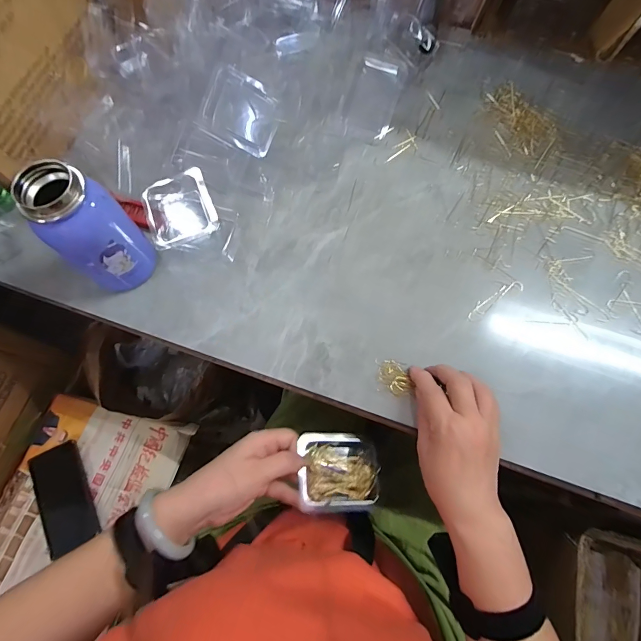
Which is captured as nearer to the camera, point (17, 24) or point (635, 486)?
point (635, 486)

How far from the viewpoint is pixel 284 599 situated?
11.36 inches

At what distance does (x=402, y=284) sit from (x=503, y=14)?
0.506 metres

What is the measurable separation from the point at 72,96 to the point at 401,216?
1.544 feet

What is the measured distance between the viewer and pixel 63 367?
712 millimetres

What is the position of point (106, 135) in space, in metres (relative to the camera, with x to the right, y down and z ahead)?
(-0.286, -0.247, 0.493)

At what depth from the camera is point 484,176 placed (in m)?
0.480

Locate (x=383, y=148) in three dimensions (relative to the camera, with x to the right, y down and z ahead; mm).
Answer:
(85, -233, 499)

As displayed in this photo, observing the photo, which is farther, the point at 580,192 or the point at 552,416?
the point at 580,192

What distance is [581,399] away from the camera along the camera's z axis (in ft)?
1.263

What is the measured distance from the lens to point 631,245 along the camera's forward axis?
1.464 feet

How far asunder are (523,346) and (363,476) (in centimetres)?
22.5

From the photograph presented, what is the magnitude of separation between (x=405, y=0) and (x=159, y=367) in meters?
0.808

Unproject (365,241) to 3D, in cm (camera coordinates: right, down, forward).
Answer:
(5.5, -9.6, 44.9)

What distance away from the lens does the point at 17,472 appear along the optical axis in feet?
2.082

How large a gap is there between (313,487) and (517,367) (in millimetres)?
251

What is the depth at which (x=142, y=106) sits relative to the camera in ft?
1.691

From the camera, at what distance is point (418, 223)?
45.6 cm

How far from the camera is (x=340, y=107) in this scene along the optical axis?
1.665 feet

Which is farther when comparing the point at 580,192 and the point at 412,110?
the point at 412,110

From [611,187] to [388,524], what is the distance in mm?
528
